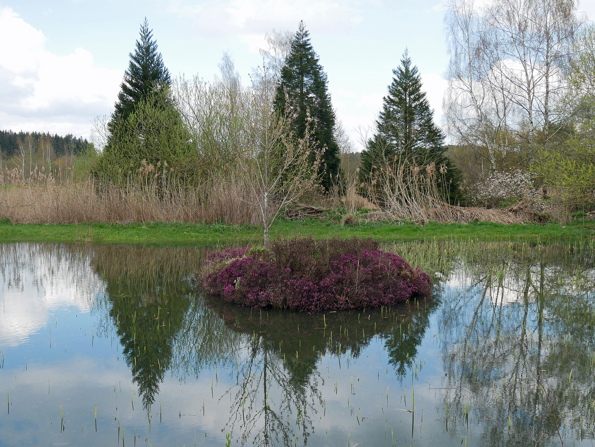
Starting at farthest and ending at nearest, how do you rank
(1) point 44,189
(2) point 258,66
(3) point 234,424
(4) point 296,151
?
(2) point 258,66 > (1) point 44,189 > (4) point 296,151 > (3) point 234,424

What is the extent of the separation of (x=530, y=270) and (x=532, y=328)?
13.6 ft

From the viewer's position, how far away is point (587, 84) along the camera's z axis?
15.2 m

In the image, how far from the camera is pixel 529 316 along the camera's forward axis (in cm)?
600

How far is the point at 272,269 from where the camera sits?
6.51 metres

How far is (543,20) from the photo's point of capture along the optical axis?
2156cm

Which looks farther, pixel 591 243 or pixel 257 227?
pixel 257 227

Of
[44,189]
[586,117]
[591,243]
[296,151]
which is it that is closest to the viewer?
[296,151]

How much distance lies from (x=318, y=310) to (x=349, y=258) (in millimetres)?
1047

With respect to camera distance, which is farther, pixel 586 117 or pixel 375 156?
pixel 375 156

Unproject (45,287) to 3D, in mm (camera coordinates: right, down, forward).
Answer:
(-4606, 1169, 7773)

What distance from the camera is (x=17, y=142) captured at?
64.1 meters

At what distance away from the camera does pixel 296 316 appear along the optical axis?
6.12 meters

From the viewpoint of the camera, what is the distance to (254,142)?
32.0 ft

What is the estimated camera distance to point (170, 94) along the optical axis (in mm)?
22344

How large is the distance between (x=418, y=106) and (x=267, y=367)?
63.1 ft

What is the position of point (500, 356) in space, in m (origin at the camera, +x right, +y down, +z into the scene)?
(2.17, 1.42, 4.55)

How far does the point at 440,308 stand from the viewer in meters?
6.43

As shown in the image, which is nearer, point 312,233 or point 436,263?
point 436,263

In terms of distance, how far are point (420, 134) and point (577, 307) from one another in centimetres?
1548

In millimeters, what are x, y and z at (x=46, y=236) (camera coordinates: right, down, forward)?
(-8586, 432, 14562)

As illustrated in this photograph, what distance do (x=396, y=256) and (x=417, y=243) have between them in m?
6.39

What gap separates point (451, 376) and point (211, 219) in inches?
530
